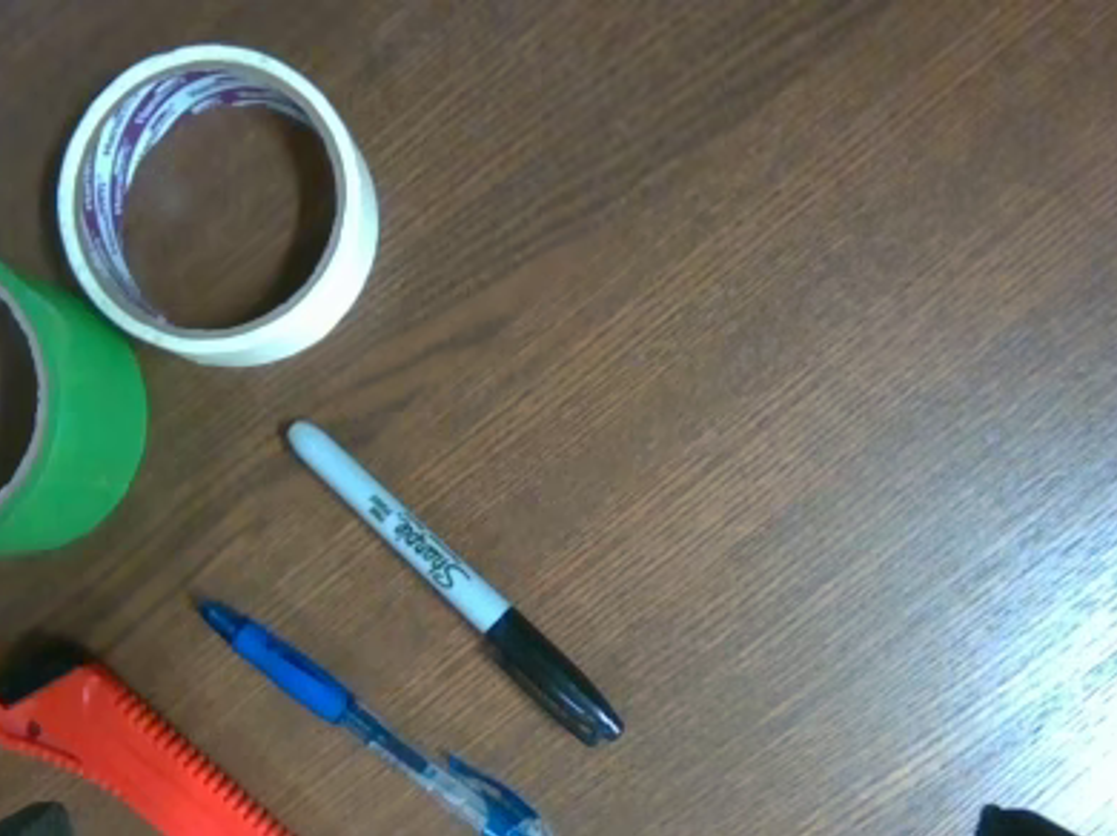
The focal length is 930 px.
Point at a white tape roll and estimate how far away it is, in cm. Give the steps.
Location: (187, 81)
Opposite edges: (68, 145), (370, 262)
Span in the image = √((370 − 68)² + (262 − 145)²) = 324 px
True span ≈ 9.4 cm
Distance from the camera = focal length × true span ÷ span in the image = 930 × 9.4 ÷ 324 = 27.0 cm
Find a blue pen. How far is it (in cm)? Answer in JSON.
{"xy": [494, 811], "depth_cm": 28.5}
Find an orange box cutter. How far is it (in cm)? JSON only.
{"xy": [61, 714], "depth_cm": 28.1}
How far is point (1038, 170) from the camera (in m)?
0.280
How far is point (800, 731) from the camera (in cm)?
28.4
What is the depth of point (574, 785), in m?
0.288
